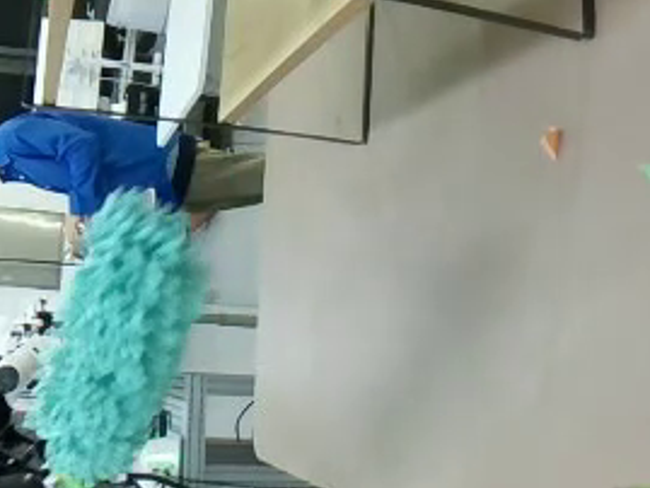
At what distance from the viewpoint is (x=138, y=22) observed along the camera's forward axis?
174.31 inches

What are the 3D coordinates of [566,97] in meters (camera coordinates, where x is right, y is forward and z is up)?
(0.164, 0.569, 0.100)

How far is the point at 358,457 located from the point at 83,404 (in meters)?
0.332

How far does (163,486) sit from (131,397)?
68.45 inches

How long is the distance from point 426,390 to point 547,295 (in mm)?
198

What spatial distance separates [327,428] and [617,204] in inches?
21.31

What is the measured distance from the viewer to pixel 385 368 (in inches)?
32.52

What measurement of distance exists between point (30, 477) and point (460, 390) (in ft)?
1.368

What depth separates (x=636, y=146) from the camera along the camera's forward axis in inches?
19.56

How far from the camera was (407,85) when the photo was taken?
827 mm

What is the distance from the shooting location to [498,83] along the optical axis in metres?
0.660

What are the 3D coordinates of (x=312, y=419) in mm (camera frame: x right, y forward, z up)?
(-14, 1015, -208)

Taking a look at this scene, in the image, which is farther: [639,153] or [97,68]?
[97,68]

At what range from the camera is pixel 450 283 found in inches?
28.04

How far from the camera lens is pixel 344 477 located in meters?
0.902

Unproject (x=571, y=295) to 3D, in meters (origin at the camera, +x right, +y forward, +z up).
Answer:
(0.161, 0.550, -0.033)

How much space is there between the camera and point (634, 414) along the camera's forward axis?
477mm

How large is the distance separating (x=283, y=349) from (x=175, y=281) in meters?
0.579

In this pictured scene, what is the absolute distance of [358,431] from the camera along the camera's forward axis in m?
0.874
